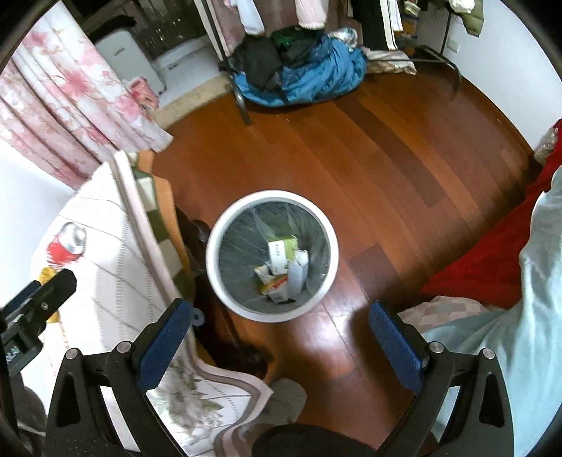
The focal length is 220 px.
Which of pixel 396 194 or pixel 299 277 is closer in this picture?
pixel 299 277

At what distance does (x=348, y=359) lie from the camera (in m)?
0.55

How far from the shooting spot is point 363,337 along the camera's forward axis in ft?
1.83

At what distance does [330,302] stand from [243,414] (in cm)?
40.9

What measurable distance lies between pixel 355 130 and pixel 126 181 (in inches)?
32.16

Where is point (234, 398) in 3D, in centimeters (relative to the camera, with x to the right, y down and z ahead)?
(-7.4, 26.5, 28.2)

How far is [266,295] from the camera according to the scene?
22.67 inches

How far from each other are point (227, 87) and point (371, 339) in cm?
140.5

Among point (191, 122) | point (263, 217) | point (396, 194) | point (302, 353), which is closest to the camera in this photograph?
point (263, 217)

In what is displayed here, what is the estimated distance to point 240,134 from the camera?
86.6 cm

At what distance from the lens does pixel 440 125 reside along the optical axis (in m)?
0.71

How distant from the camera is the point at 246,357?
56.4 cm

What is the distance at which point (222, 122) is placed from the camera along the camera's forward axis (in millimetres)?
916

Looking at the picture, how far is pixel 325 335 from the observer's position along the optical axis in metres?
0.58

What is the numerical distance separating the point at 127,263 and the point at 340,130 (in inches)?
33.35

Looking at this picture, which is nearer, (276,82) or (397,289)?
(397,289)

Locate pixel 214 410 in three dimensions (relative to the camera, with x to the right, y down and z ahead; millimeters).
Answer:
(-98, 261, 241)

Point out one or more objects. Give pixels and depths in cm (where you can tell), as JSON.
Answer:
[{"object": "red can", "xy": [65, 248]}, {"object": "floor", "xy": [386, 169], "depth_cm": 69.5}, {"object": "white bin", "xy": [214, 267], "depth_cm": 41.1}, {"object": "table", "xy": [116, 281], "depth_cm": 24.8}]
